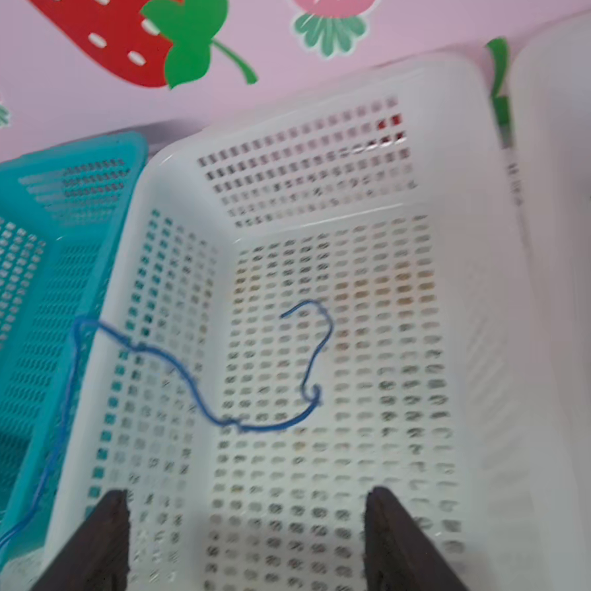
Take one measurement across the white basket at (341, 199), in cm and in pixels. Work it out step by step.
Real size ≈ 26.7 cm
Opposite edges: (72, 438), (546, 355)
Size in the image = sqrt((546 - 72)^2 + (438 - 355)^2) = 481 px
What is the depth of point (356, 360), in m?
0.324
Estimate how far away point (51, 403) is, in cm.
31.1
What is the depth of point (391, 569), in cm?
7.7
